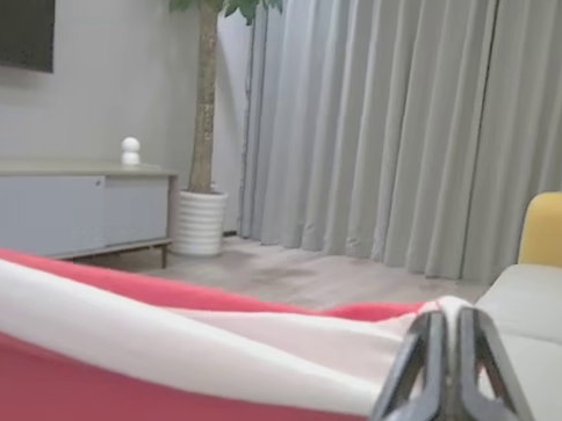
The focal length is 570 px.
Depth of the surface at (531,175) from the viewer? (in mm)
Roughly 3206 millimeters.
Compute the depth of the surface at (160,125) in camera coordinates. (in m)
The surface at (160,125) sits about 3.453 meters away.
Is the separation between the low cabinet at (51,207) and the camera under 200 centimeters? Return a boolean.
False
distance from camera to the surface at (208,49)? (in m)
The surface at (208,49) sits about 3.432 meters away.
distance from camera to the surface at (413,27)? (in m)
Its depth is about 3.527 meters.
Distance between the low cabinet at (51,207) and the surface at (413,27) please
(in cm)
Approximately 222.6 centimeters.
